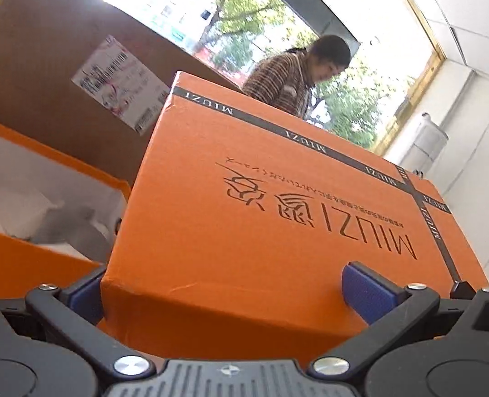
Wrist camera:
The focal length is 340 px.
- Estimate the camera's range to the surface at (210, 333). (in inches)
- It's about 4.1 inches away.
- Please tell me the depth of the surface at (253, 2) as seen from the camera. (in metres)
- It's roughly 3.628 metres from the lens.
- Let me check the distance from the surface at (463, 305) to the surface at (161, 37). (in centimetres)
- Just about 43.2 centimetres.
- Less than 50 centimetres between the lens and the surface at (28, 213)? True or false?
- True.
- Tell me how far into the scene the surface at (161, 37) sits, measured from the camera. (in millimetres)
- About 398 millimetres from the camera.
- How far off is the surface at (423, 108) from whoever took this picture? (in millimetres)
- 3010 millimetres.
